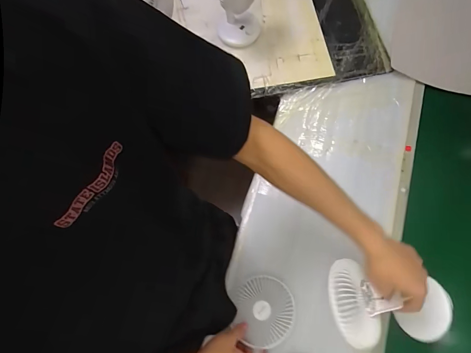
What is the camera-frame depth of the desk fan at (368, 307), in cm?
50.8
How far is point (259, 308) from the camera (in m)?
0.577
